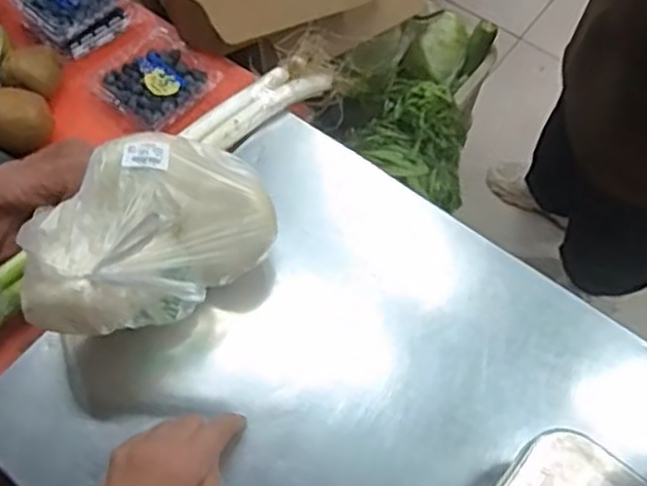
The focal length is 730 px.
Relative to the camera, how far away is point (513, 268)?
761mm

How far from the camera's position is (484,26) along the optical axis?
1.160 m

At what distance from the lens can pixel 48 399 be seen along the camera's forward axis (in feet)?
2.147

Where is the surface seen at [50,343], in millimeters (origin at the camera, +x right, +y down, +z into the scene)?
(-261, 95, 685)

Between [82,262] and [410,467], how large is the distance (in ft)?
1.076

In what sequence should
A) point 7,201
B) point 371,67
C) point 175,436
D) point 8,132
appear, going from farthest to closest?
point 371,67 → point 8,132 → point 7,201 → point 175,436

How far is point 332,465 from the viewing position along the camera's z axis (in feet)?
2.100

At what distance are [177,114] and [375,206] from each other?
0.256 meters

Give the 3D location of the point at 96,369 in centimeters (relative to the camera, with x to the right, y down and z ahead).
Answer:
(-23.2, 12.9, 73.9)

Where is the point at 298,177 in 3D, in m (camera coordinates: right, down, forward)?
(-0.029, -0.073, 0.805)

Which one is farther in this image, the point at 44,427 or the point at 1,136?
the point at 1,136

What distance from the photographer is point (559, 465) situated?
1.863 feet

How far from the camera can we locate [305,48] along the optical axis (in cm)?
84.4

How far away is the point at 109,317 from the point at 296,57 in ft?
1.309

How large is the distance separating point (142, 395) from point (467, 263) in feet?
1.180

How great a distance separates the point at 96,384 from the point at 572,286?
1.117 meters

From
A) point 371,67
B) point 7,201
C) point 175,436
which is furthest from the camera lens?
point 371,67

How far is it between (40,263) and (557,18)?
6.380ft

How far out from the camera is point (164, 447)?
59.1cm

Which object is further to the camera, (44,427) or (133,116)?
(133,116)

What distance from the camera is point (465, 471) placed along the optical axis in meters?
0.642

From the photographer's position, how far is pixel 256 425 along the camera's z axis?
64.9 centimetres

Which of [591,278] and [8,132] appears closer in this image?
[8,132]
